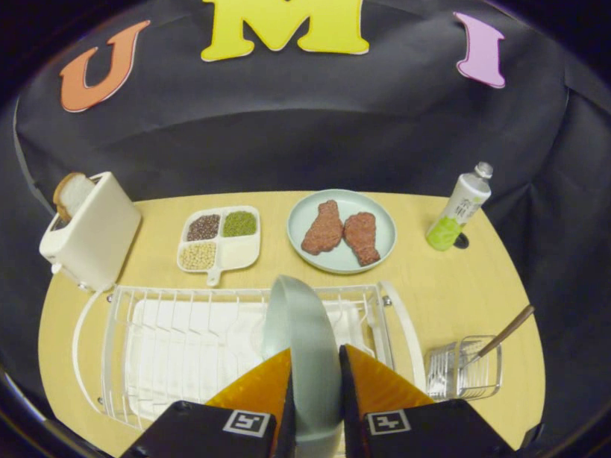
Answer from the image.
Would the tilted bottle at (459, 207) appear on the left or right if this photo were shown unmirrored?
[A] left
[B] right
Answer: [B] right
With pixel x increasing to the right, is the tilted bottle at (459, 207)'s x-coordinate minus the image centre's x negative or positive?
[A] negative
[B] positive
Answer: [B] positive
